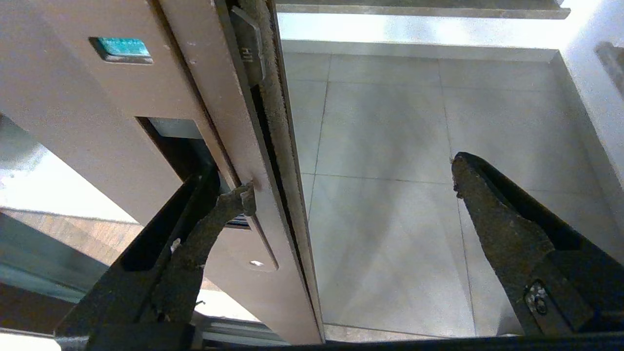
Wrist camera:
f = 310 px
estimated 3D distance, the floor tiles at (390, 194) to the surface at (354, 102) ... 1.7 feet
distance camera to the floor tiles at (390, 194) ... 4.2 feet
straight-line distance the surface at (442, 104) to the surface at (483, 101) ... 0.6 feet
